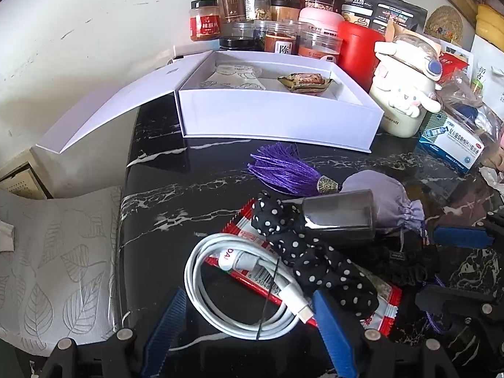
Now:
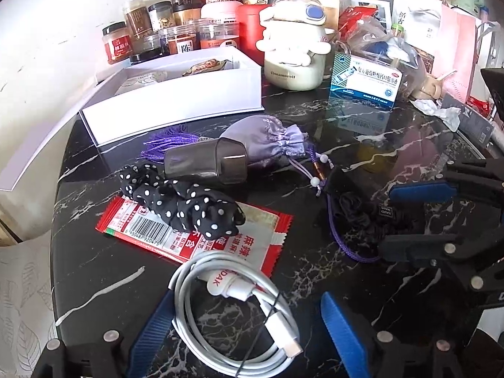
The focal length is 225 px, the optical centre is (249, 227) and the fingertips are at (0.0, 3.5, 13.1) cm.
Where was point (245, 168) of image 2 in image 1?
[374, 232]
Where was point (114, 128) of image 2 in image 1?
[211, 123]
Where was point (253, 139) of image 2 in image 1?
[387, 206]
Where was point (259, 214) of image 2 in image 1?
[380, 284]
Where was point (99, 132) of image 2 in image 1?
[191, 121]
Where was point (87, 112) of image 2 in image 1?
[183, 97]
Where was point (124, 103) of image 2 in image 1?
[231, 100]
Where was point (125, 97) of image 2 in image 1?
[233, 94]
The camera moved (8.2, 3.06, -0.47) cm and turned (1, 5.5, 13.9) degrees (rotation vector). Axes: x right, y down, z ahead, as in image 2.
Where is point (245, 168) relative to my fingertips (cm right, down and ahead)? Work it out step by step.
Same point in image 1: (374, 232)
Lens distortion: too large to triangulate
Estimated depth ≈ 15.3 cm
Right of the camera = (x - centre x) × depth / focal length = (245 - 249) × 15.3 / 225 = -0.3 cm
Down from the camera = (y - centre y) × depth / focal length = (168 - 227) × 15.3 / 225 = -4.0 cm
From the fingertips = (right, down, depth) - fingertips = (-0.3, -4.0, 15.3) - (0.0, 3.5, 13.1) = (-0.3, -7.5, 2.2) cm
Would the fingertips close on that exact spot? no
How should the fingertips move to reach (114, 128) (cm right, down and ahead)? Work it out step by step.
Same point in image 1: (211, 123)
Lens distortion: too large to triangulate
Estimated depth ≈ 22.4 cm
Right of the camera ≈ -16.9 cm
Down from the camera ≈ -12.3 cm
From the fingertips = (right, down, depth) - fingertips = (-16.9, -12.3, 22.4) - (0.0, 3.5, 13.1) = (-16.9, -15.8, 9.3) cm
Would the fingertips close on that exact spot? no
